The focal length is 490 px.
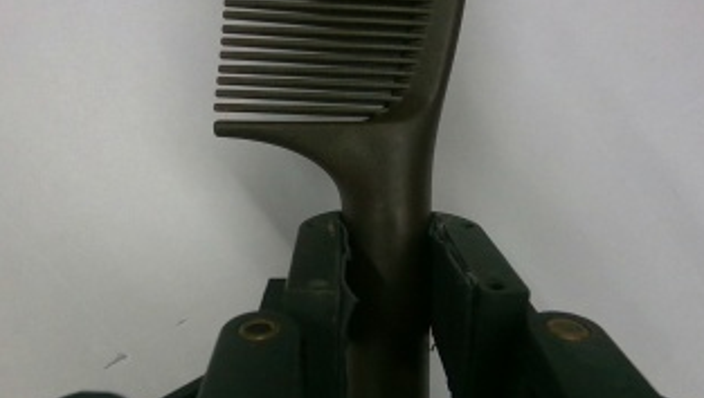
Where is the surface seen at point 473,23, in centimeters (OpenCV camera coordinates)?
(3.5, -5.0, 14.4)

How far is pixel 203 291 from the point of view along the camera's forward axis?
128mm

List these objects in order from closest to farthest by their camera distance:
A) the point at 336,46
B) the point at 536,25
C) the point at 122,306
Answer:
the point at 336,46 → the point at 122,306 → the point at 536,25

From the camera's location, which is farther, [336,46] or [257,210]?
[257,210]

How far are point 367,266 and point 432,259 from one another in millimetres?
13

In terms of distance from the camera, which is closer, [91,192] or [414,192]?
[414,192]

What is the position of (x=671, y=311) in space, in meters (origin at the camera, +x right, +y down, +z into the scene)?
(0.095, 0.034, 0.144)

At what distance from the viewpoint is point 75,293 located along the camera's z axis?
12.4cm

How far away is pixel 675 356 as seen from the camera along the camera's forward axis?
0.14 metres

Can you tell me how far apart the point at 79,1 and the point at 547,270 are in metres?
0.15

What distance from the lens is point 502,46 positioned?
14.4 cm

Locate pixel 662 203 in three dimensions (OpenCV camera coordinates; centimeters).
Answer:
(9.3, 0.1, 14.7)

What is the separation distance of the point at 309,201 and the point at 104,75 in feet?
0.21

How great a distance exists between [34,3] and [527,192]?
0.471 feet

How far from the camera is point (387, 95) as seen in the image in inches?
3.58

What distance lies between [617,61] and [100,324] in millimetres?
164

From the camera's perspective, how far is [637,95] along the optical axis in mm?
148

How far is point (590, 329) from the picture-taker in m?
0.07

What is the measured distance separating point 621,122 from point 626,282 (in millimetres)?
47

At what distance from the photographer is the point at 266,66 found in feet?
0.30

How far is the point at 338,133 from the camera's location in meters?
0.09

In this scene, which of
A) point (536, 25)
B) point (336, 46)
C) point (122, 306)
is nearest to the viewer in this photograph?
point (336, 46)

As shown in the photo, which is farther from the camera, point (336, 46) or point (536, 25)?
point (536, 25)
